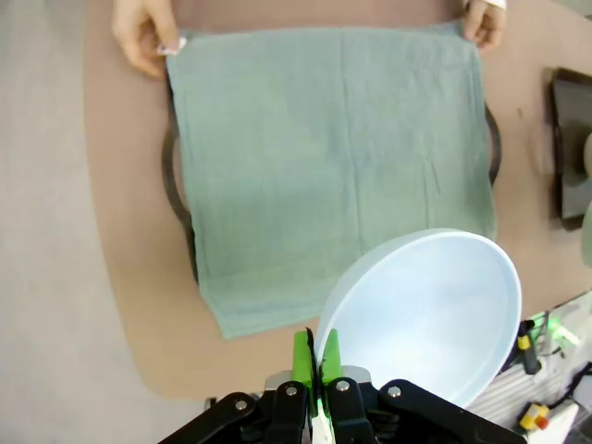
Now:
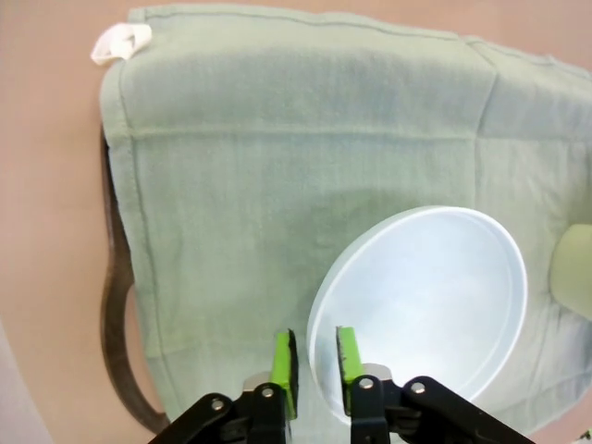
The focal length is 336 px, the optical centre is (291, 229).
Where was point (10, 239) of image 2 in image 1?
[92, 119]
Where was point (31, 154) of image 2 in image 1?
[107, 79]
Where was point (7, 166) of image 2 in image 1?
[94, 86]
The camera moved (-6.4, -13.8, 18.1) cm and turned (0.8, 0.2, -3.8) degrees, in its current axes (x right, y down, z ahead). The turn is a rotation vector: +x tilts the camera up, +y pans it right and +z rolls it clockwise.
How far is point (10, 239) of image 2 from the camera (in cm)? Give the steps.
Same point in image 1: (92, 119)
Lens distortion: too large to triangulate
Estimated depth ≈ 13.4 cm
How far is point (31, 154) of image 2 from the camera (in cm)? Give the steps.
Same point in image 1: (107, 79)
Lens distortion: too large to triangulate
Estimated depth ≈ 13.0 cm
